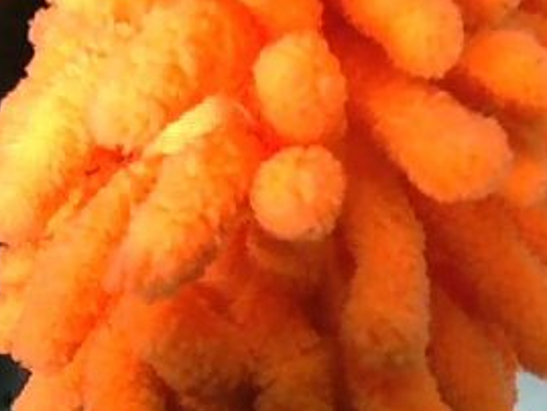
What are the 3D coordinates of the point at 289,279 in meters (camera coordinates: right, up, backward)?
(0.002, -0.008, -0.082)

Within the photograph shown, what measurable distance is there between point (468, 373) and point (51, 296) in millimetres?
45

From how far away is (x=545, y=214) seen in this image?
0.095 metres

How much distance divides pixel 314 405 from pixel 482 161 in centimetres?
3.0

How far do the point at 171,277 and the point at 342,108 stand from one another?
0.92 inches

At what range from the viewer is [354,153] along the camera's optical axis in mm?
85

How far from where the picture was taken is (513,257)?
3.45 inches

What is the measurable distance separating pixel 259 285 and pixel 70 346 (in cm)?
2.0

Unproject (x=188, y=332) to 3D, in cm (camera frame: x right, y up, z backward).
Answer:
(-0.8, -1.3, -8.0)

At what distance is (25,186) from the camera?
0.083 meters

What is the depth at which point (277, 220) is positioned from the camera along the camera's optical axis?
2.98 inches

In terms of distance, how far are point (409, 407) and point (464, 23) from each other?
0.041 m

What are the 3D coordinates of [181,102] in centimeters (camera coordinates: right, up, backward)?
(-0.9, 1.0, -7.9)

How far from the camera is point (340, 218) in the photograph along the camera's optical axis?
3.28 inches

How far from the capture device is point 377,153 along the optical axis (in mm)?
85

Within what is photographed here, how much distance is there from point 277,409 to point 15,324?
0.029m

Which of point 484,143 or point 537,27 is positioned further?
point 537,27

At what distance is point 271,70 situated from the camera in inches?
3.07

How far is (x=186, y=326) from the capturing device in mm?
80

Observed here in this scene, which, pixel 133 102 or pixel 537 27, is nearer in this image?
pixel 133 102
